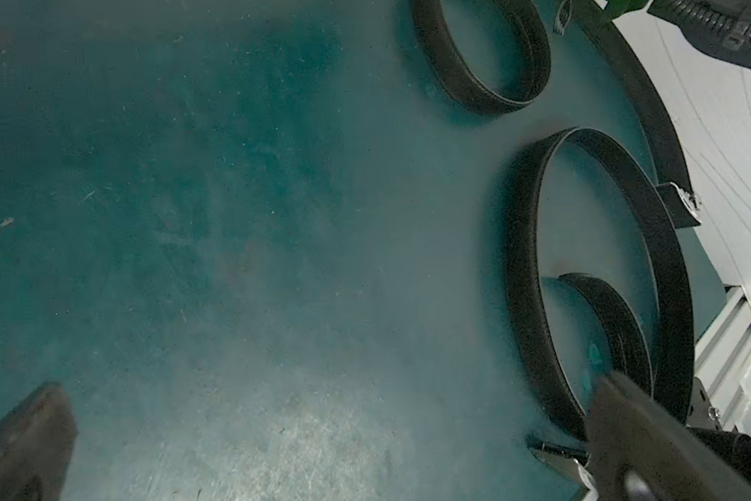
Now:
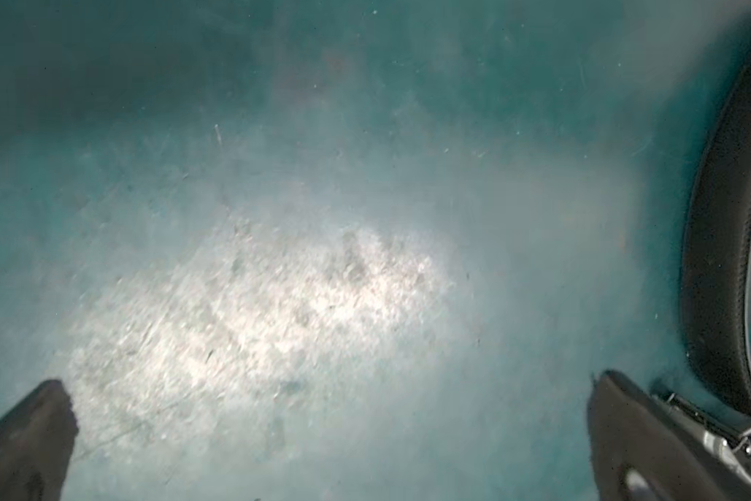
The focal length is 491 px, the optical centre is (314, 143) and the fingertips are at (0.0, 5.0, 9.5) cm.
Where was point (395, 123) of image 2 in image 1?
[299, 282]
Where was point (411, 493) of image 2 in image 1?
out of view
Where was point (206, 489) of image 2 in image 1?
out of view
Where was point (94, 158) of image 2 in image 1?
[100, 353]
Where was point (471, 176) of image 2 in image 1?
[358, 308]
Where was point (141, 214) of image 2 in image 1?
[137, 388]
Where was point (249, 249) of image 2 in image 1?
[216, 398]
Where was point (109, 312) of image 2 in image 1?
[120, 475]
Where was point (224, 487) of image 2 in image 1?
out of view
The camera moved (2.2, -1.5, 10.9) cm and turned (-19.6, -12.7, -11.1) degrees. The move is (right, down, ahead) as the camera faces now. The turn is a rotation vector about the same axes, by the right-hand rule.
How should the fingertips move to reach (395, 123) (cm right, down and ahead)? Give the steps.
Match in image 1: (299, 282)
Lens distortion: small
Corrected for the turn = (299, 282) rotated by (19.6, 12.7, 11.1) degrees = (398, 117)
Shift in y = 117 - 123 = -6 px, too small to triangulate
Depth by eye ≈ 22.2 cm
Right of the camera = (x - centre x) * depth / focal length = (395 - 314) * 22.2 / 491 = 3.7 cm
Down from the camera = (y - centre y) * depth / focal length = (123 - 143) * 22.2 / 491 = -0.9 cm
From the fingertips = (right, down, depth) - fingertips = (3.7, -0.9, 22.2) - (0.0, 5.0, 9.5) = (3.7, -5.9, 12.7) cm
Between the fingers? no
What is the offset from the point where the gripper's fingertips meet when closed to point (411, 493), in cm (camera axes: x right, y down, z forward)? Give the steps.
Match in image 1: out of view, so can't triangulate
Depth by eye ≈ 23.9 cm
Right of the camera ≈ 4.7 cm
Down from the camera ≈ 16.0 cm
From the fingertips = (right, down, depth) - fingertips = (4.7, 16.0, 23.9) - (0.0, 5.0, 9.5) = (4.7, 11.0, 14.4) cm
Between the fingers? no
